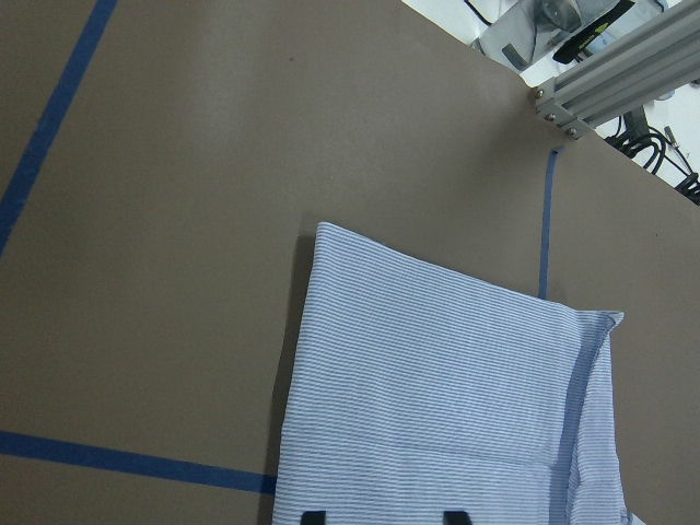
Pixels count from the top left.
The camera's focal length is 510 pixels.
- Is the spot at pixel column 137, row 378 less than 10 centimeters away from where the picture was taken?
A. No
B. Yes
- A.
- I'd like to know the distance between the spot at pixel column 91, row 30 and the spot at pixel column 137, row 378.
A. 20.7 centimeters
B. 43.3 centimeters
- A.
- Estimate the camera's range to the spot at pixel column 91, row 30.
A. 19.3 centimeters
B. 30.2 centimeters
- B.
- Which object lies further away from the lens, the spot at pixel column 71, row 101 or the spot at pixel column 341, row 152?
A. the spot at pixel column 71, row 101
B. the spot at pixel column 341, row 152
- B.
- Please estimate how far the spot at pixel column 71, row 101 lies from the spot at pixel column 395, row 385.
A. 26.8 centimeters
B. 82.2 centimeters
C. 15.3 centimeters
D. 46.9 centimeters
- A.
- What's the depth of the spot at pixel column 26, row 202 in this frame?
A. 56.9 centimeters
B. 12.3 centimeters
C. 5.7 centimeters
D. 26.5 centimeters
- D.
